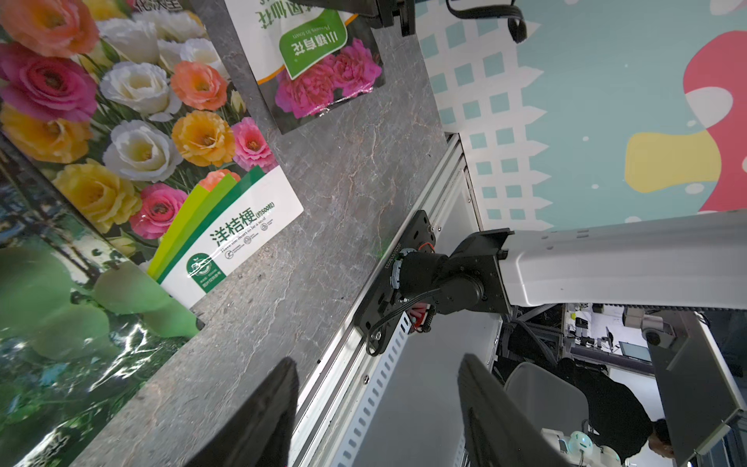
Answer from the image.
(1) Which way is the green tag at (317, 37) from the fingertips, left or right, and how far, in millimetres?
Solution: 52 mm left.
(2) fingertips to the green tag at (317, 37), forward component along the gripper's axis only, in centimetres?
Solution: 21.4 cm along the approach axis.
